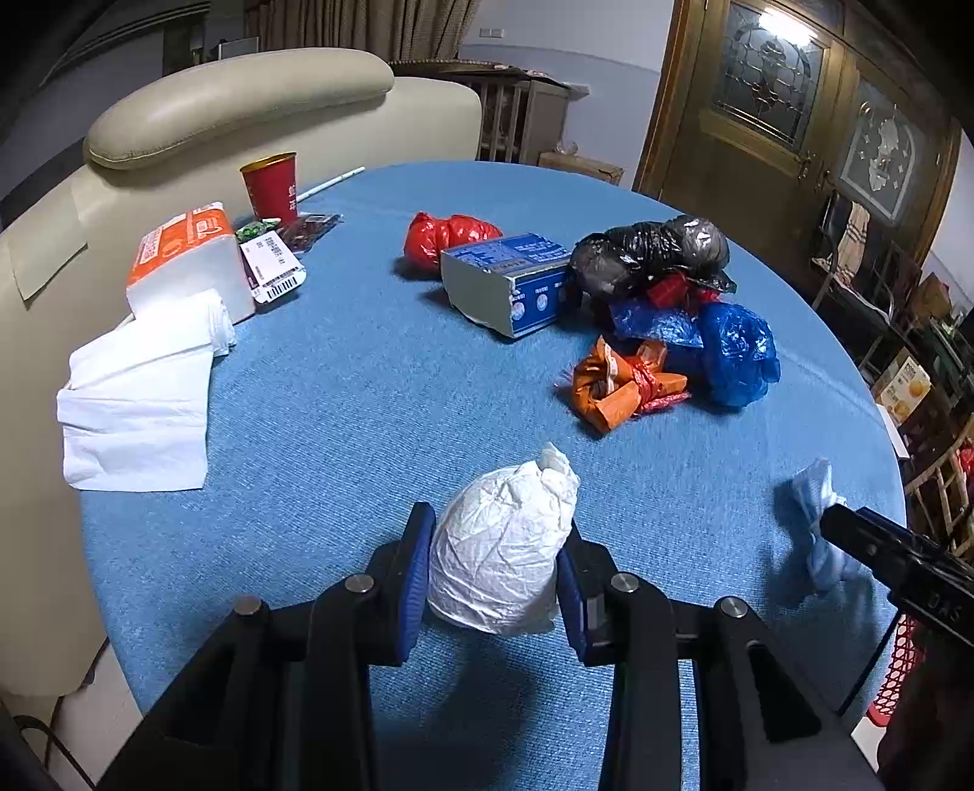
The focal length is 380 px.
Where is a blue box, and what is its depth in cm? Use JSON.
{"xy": [509, 283], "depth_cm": 20.9}
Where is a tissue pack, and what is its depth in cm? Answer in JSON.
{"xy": [183, 262], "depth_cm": 16.5}
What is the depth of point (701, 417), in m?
0.212
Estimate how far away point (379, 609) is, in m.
0.073
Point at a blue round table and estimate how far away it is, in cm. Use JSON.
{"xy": [378, 390], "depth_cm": 19.9}
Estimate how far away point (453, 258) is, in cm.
22.2
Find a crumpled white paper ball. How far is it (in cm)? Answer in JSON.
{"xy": [503, 551], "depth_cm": 9.2}
